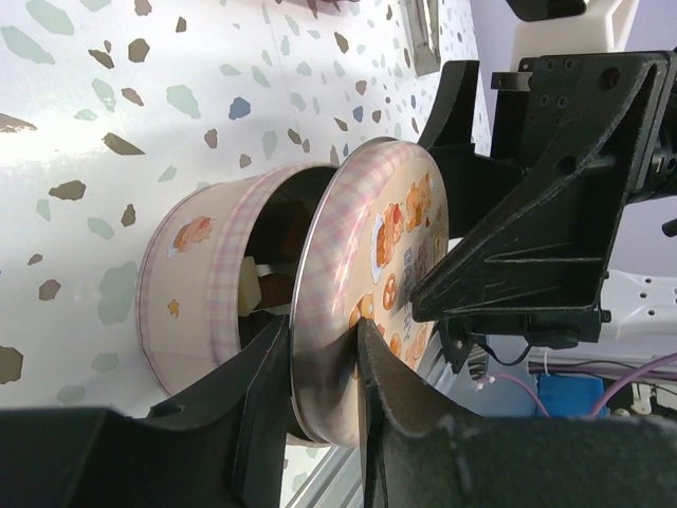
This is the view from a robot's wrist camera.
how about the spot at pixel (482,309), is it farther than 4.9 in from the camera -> yes
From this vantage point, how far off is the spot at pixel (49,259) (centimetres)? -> It's roughly 15.6 cm from the lens.
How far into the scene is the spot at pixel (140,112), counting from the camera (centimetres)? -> Roughly 18.8 cm from the viewpoint.
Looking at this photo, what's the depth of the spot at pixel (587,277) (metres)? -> It's roughly 0.173 m from the lens.
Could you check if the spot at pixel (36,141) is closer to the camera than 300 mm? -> yes
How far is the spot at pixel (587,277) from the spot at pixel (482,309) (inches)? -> Somewhere around 1.8 in.
